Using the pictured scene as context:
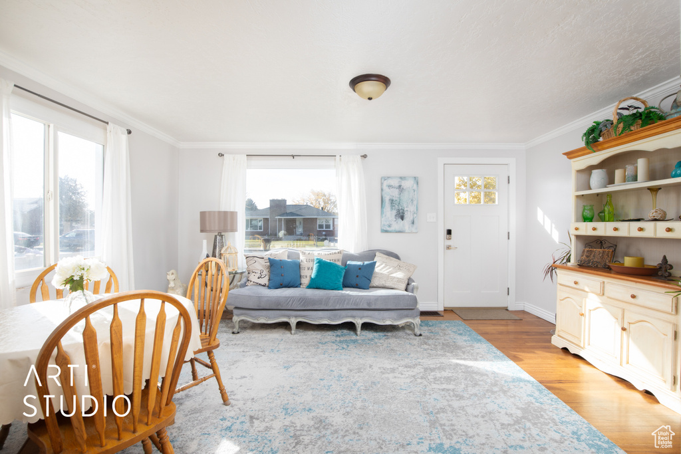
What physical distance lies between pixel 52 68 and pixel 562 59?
383 cm

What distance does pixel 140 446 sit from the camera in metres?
1.73

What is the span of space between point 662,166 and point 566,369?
193cm

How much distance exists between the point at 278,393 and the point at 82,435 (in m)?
1.40

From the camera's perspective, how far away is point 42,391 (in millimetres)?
987

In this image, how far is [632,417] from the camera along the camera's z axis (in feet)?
6.60

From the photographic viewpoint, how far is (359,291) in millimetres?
3678

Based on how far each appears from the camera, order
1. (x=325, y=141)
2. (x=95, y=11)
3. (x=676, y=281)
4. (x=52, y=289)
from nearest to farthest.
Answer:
(x=95, y=11), (x=676, y=281), (x=52, y=289), (x=325, y=141)

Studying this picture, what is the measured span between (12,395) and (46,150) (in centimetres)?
238

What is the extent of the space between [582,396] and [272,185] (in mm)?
4146

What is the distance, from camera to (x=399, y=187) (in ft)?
14.9

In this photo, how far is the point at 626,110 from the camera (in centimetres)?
278

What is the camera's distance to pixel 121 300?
1080 mm

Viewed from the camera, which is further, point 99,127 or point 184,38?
point 99,127

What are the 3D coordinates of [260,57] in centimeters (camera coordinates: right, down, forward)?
(-57, -121, 220)

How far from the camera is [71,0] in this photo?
5.44 feet

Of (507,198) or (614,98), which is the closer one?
(614,98)

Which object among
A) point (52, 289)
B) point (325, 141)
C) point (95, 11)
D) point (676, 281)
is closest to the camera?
point (95, 11)

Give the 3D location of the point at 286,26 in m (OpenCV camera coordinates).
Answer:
(-0.33, -1.21, 1.85)

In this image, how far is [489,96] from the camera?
2.86 m

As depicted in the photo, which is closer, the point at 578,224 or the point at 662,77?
the point at 662,77

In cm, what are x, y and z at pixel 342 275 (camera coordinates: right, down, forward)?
(3, 60, 383)

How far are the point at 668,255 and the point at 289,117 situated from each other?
3.74m
